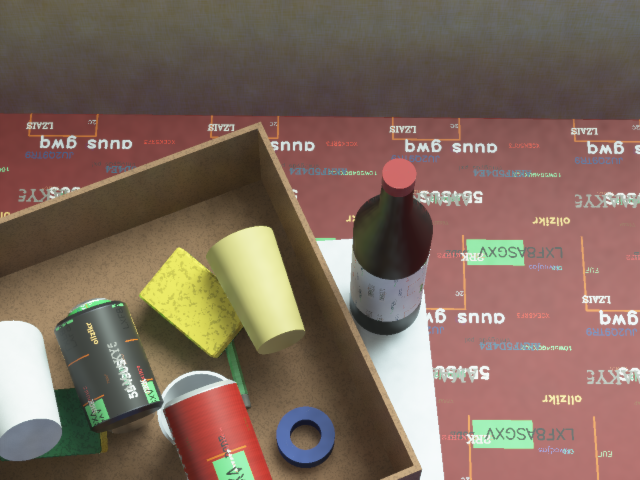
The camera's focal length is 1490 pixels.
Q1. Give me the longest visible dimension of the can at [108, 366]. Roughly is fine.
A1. ~0.1 metres.

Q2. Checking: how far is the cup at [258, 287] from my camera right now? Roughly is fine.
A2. ~1.5 metres.

